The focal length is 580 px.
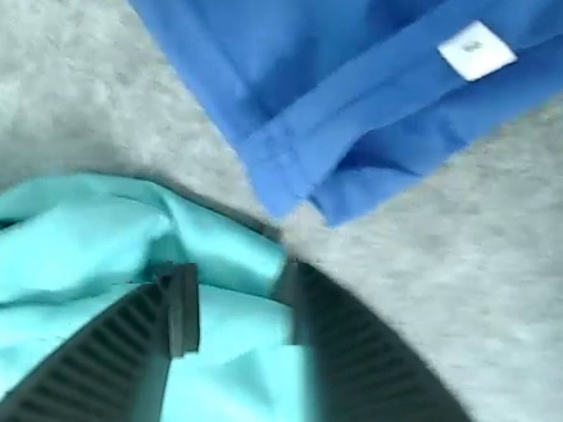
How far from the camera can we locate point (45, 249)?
185 millimetres

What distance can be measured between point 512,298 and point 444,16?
0.367 feet

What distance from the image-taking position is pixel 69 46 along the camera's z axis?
209mm

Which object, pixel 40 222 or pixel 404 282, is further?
pixel 404 282

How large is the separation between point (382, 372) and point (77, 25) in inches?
6.75

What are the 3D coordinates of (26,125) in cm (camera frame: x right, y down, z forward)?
(-10.0, -3.4, 21.9)

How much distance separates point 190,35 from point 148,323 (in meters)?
0.127

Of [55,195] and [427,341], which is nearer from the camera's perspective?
[55,195]

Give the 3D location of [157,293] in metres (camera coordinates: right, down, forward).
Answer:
(-0.026, 0.017, 0.119)

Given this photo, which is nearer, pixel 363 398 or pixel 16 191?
pixel 363 398

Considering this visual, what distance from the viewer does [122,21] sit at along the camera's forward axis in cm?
20.5

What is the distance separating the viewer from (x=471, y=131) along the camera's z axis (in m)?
0.208

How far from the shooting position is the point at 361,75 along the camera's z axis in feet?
0.643

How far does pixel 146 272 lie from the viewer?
0.217 m

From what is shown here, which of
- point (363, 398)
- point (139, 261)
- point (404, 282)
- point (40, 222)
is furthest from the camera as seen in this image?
point (404, 282)

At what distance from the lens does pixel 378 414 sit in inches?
3.42

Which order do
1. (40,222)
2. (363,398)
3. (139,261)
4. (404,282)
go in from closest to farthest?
1. (363,398)
2. (40,222)
3. (139,261)
4. (404,282)

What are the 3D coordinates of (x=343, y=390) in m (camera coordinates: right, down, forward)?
(0.009, 0.028, 0.092)

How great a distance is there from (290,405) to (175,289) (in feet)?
0.405

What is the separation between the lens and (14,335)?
186 millimetres

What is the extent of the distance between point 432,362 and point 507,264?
50mm

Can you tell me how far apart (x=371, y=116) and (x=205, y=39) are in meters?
0.065

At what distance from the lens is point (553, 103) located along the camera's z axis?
0.685ft
